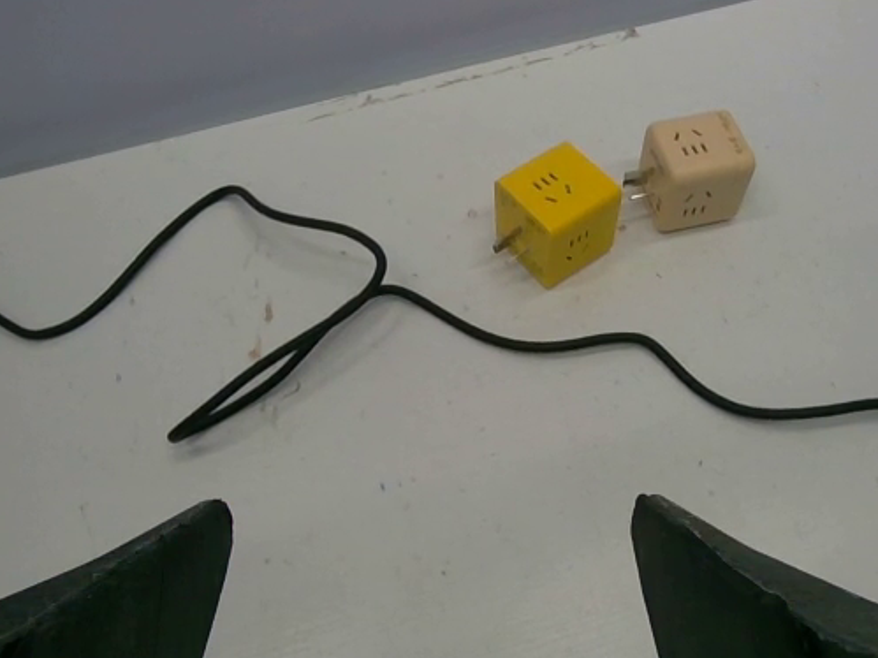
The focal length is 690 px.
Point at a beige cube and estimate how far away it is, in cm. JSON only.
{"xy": [699, 169], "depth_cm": 43.6}
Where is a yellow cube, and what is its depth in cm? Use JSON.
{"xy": [558, 212], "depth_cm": 42.3}
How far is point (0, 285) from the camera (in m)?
0.499
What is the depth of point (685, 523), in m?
0.123
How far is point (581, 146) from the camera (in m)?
0.527
